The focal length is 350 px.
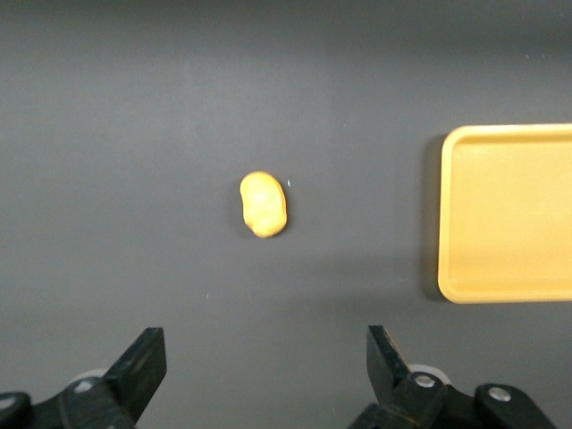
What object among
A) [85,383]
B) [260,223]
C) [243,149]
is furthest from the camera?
[243,149]

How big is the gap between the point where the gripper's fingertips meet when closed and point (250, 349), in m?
0.43

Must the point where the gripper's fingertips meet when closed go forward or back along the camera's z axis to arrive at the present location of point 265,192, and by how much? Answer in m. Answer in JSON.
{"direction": "forward", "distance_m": 0.321}

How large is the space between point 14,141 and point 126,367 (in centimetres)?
56.7

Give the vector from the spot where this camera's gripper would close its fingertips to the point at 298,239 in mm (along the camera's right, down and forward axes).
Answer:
(26, -30, 376)

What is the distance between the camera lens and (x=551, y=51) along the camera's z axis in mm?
506

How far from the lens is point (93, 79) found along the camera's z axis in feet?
1.68

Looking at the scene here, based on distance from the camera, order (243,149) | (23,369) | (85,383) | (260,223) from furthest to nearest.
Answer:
(23,369), (243,149), (260,223), (85,383)

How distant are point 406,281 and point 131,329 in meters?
0.45

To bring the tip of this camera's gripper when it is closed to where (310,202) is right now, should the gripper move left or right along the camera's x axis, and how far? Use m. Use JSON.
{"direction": "right", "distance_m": 0.044}

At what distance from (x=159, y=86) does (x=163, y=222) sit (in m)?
0.20

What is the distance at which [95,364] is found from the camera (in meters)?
0.56

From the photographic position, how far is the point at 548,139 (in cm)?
51.3

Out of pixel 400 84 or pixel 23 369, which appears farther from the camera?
pixel 23 369

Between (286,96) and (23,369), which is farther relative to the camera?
(23,369)

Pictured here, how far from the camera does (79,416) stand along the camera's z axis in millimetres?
88

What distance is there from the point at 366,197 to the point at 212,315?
0.31 meters

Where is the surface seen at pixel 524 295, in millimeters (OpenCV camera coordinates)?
(363, 119, 529)

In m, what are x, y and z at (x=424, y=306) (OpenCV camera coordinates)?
(0.216, 0.140, 0.552)

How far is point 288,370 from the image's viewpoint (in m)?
0.56

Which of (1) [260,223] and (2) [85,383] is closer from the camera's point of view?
(2) [85,383]

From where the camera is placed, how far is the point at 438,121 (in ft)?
1.70

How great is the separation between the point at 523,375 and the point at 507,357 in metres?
0.04

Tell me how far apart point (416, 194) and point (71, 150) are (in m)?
0.53

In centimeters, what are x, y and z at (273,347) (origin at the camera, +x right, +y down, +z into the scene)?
(-2.6, 20.9, 56.1)

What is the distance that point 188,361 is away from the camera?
0.56m

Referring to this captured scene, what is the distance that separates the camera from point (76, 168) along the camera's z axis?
526 millimetres
